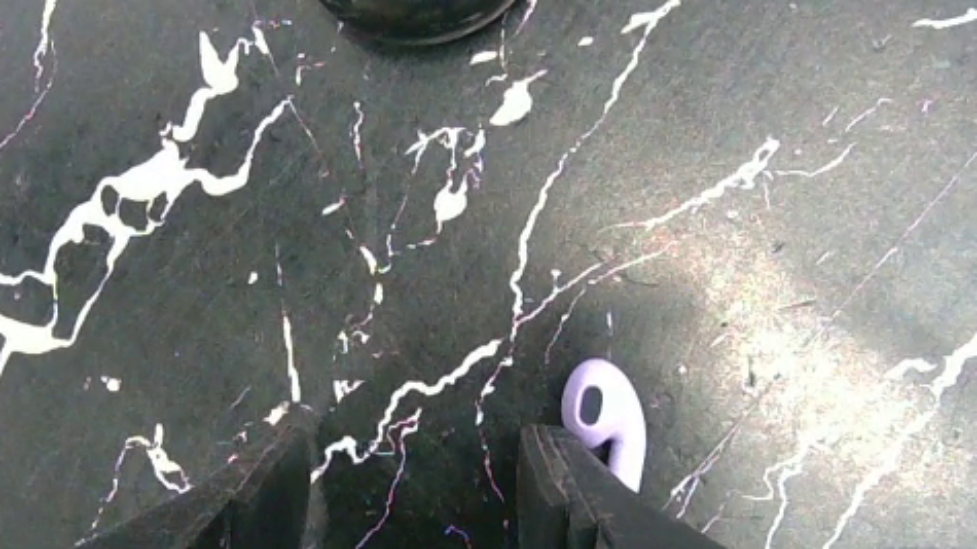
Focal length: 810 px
**Question:** Tell me how far the end effector's fingertips are from the lavender earbud.
**Answer:** 1.4 inches

